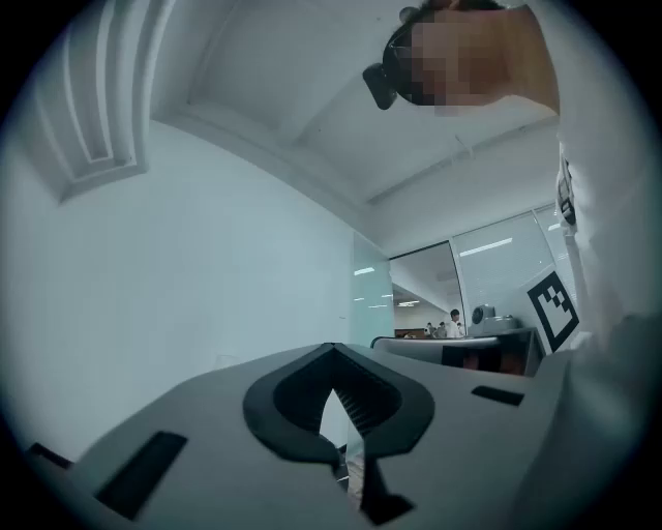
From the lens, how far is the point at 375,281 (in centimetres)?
196.7

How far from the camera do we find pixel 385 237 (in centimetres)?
250.6

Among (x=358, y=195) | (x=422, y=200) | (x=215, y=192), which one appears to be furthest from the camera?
(x=358, y=195)

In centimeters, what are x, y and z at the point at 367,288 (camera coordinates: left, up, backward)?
(-42.8, -26.9, -181.2)

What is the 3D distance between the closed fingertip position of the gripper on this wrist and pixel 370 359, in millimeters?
34

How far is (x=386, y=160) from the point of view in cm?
201.7

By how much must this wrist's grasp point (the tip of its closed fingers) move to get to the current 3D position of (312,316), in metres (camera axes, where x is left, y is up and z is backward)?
(0.162, -0.361, -1.124)

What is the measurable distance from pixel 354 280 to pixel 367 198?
65.54 inches

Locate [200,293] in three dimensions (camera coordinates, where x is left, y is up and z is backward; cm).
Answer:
(75.7, -16.0, -73.3)

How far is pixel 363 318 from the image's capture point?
1.627 metres

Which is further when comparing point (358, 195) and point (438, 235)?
point (358, 195)

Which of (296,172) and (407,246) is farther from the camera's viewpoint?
(407,246)

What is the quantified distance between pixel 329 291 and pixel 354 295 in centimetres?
34.0

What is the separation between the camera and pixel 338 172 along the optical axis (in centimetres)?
226.8

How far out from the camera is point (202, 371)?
0.609 m

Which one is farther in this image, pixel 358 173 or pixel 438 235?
pixel 358 173

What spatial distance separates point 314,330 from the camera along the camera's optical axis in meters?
1.204

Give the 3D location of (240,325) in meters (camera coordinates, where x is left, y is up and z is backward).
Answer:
(0.563, -0.370, -0.847)

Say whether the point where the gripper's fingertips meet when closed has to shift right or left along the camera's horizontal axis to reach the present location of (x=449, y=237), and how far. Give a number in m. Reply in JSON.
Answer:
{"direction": "right", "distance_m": 1.501}

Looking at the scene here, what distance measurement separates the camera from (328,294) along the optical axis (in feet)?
4.605

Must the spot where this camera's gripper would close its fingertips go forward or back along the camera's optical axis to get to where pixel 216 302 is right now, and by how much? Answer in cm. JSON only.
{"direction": "forward", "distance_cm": 67.7}

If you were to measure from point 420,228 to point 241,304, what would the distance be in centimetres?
235.1

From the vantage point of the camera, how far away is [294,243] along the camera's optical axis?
51.07 inches

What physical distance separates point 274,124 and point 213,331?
2.314 meters

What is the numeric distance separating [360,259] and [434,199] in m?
1.487

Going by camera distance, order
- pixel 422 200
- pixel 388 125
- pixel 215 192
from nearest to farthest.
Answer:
pixel 215 192, pixel 388 125, pixel 422 200

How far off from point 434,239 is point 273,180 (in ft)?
6.796
